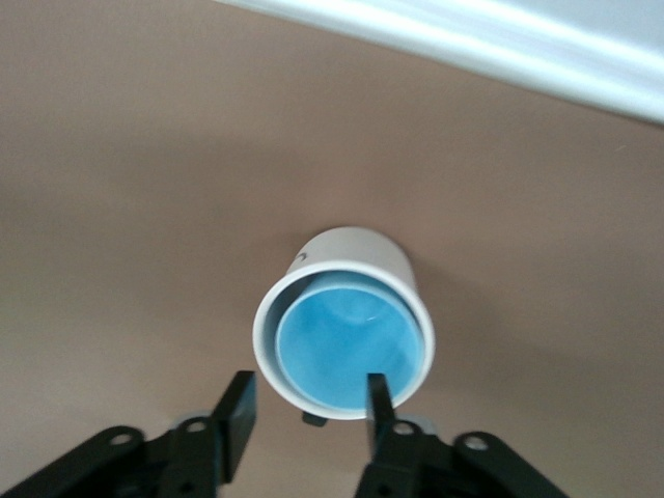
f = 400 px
Input: Is the arm lined up on the white mug at (x=353, y=272), give or take 4 cm?
Options: Yes | No
Output: No
Input: would 2 cm of forward travel leave the gripper short of the white mug at (x=353, y=272)
Options: No | Yes
Output: Yes
